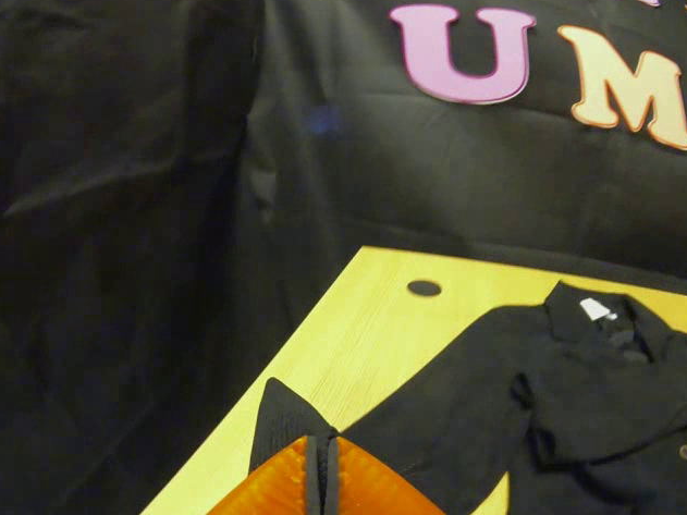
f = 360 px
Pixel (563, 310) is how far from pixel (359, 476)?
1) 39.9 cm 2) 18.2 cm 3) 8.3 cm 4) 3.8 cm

1

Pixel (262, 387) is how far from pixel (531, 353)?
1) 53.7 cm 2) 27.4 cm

2

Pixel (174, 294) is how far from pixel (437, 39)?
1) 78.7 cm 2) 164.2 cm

1

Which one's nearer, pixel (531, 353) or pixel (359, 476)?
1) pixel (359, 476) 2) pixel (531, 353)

1

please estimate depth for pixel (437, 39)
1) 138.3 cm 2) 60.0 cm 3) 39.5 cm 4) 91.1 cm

2

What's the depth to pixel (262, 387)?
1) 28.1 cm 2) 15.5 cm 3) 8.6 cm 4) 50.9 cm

1

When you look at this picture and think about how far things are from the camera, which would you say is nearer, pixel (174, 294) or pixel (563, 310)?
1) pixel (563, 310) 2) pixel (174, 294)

1

